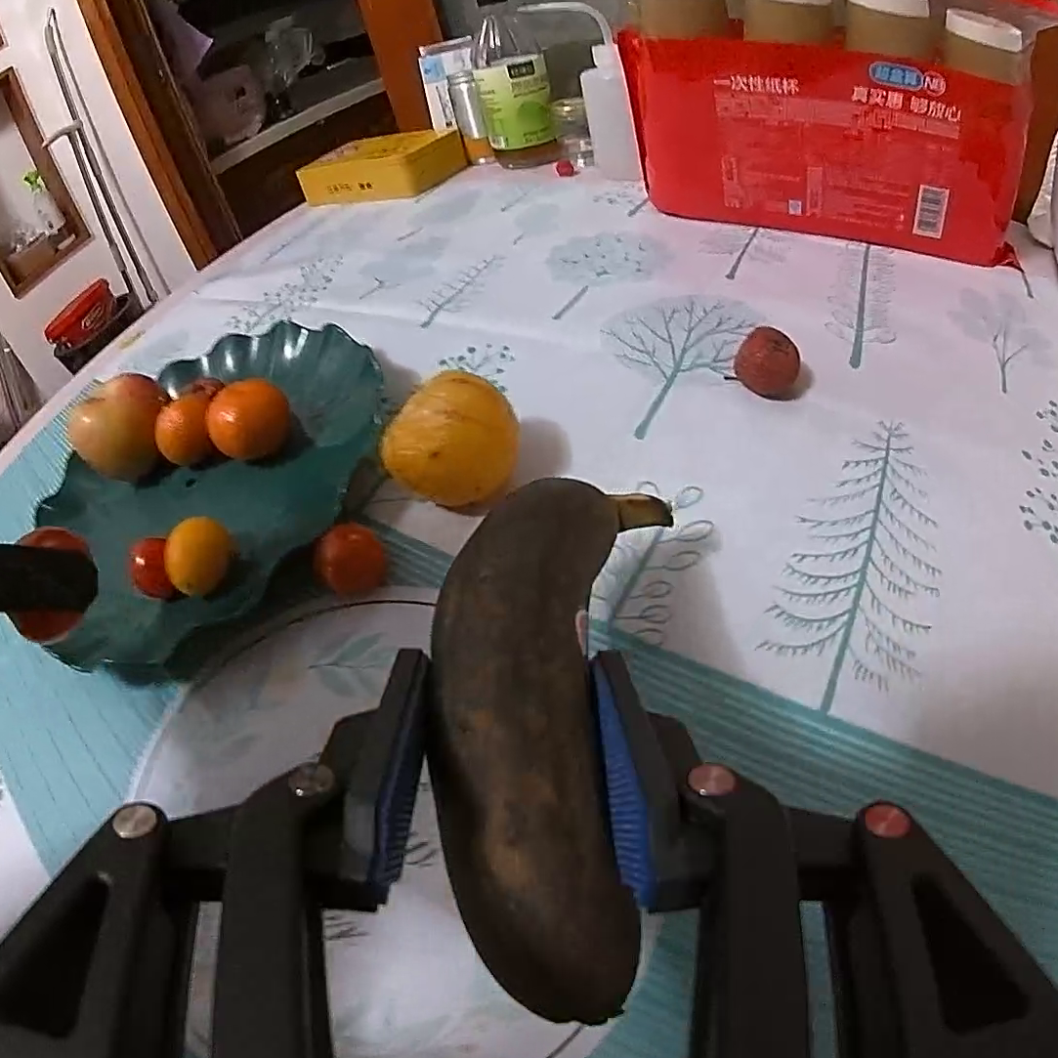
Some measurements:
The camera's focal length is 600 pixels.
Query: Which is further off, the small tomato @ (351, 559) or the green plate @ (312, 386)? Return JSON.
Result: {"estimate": "green plate"}
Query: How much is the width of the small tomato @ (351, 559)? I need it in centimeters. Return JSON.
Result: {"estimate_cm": 2.9}
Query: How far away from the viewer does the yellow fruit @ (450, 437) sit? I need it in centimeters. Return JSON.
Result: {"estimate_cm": 22.0}
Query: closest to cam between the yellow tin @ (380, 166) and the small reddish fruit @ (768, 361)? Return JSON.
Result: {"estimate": "small reddish fruit"}
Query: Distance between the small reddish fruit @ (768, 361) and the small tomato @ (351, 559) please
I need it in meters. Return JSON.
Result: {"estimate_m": 0.197}
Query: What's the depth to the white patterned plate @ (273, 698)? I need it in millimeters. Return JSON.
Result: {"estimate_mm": 210}
